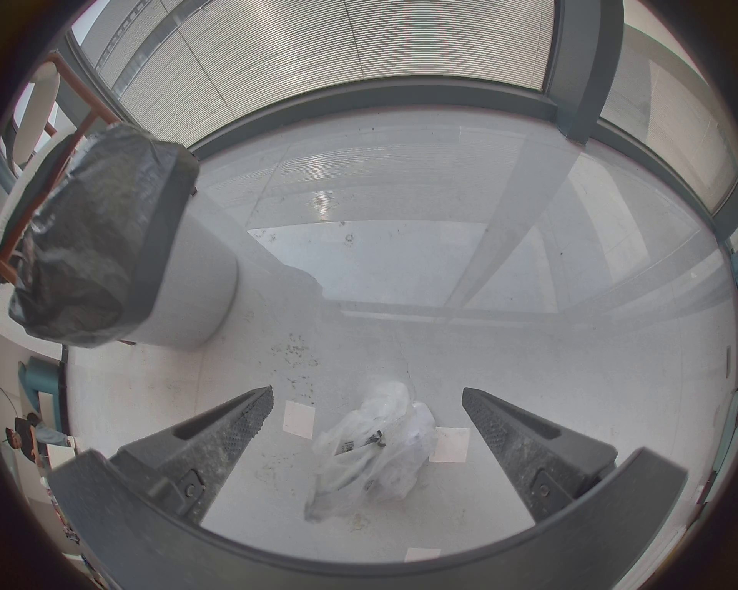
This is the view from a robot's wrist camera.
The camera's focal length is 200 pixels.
Of the surface at (x=369, y=365) and the surface at (x=484, y=205), the one nearer the lens is the surface at (x=369, y=365).
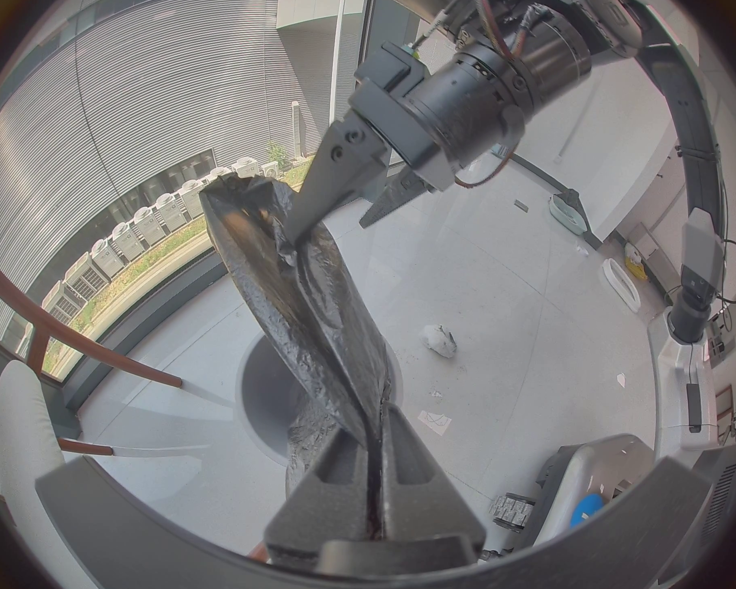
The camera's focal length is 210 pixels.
Of the surface at (x=456, y=313) and the surface at (x=460, y=471), the one nearer the lens is the surface at (x=460, y=471).
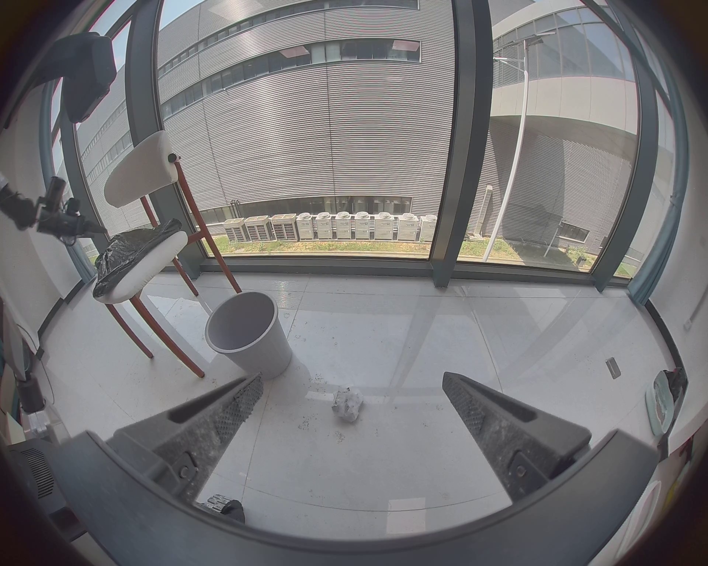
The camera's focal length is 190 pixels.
Of the surface at (x=406, y=210) and the surface at (x=381, y=142), the one nearer the lens is the surface at (x=381, y=142).
